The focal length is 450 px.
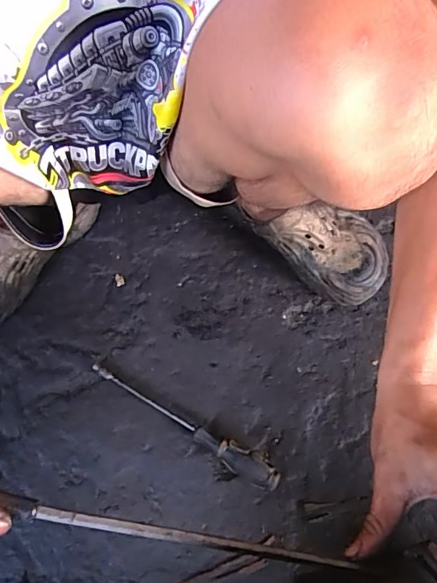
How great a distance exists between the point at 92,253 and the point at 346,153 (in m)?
0.493

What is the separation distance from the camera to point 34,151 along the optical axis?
38.2 centimetres

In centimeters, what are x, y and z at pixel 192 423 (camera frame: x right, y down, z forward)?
(-3.1, 15.6, 52.9)

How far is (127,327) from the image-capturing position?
58.6 centimetres

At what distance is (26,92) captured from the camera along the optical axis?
301 millimetres

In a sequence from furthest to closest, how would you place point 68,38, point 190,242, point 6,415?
point 190,242 > point 6,415 > point 68,38

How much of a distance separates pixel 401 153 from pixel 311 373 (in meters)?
0.390

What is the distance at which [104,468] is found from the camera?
51.4 cm

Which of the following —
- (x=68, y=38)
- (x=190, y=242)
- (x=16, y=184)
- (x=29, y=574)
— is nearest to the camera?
(x=68, y=38)

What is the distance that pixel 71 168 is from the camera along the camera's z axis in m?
0.426

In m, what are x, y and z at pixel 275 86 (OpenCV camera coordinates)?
(0.024, -0.087, 0.190)

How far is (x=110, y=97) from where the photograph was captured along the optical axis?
354mm

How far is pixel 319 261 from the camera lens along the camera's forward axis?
55.6 cm

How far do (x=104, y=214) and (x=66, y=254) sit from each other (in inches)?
3.11

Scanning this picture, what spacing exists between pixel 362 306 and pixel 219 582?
0.362m

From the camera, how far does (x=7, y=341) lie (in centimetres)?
58.0

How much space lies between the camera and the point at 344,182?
21.6 centimetres

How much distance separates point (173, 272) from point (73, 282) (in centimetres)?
14.0

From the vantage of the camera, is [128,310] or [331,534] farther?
[128,310]

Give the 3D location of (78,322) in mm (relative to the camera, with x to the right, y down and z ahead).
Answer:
(-185, 42, 593)

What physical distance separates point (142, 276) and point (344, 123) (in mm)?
456

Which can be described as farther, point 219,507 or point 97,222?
point 97,222
